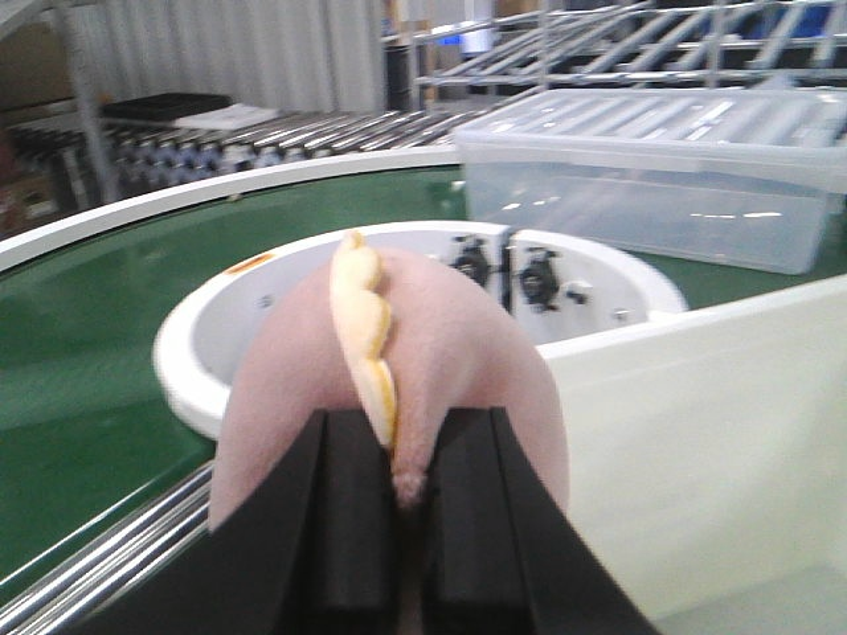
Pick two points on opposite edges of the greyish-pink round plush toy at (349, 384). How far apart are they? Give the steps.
Physical size ~ 7.2 cm
Endpoints: (232, 391), (550, 374)
Size in the image = sqrt((550 - 232)**2 + (391 - 374)**2) = 318 px
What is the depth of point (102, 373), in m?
0.840
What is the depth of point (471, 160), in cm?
113.0
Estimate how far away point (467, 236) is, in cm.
106.6
